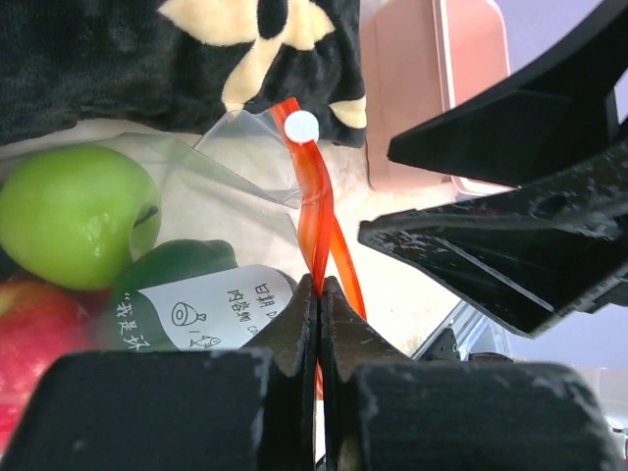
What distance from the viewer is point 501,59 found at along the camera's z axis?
22.86 inches

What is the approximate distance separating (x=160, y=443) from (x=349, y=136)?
419 mm

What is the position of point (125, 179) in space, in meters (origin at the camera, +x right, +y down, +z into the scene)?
(-0.108, -0.032, 0.212)

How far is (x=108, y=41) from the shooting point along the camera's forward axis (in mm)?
186

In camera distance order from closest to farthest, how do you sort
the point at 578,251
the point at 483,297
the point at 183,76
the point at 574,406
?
1. the point at 574,406
2. the point at 578,251
3. the point at 483,297
4. the point at 183,76

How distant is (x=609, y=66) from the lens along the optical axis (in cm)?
13.7

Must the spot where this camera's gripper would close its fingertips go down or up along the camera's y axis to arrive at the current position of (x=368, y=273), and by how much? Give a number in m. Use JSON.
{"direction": "down", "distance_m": 0.032}

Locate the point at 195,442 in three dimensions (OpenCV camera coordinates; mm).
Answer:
(-10, 16, 30)

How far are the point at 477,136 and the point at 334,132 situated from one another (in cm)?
25.7

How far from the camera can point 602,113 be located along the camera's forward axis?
0.485 feet

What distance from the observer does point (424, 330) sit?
2.034ft

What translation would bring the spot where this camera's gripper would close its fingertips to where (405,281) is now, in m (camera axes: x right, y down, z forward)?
(0.133, 0.051, 0.445)

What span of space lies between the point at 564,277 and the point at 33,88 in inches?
9.68

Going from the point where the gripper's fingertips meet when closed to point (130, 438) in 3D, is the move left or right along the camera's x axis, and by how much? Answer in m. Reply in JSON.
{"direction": "left", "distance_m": 0.016}

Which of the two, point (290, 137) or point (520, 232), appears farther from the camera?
point (290, 137)

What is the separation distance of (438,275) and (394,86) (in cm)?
39.9

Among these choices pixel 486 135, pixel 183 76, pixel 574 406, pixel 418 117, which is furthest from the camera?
pixel 418 117

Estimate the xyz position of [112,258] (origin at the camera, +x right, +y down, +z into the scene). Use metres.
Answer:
(-0.112, 0.012, 0.206)

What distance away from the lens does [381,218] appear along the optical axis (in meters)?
0.154

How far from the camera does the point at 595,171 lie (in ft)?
0.326

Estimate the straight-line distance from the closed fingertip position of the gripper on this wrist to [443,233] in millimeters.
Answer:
50

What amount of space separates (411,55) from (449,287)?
0.404 m

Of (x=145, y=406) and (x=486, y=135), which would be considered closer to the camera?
(x=145, y=406)

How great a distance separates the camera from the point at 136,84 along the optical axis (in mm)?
228

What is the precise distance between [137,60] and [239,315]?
15.2 cm

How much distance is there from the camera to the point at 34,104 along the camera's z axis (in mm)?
199

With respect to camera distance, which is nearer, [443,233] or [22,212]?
[443,233]
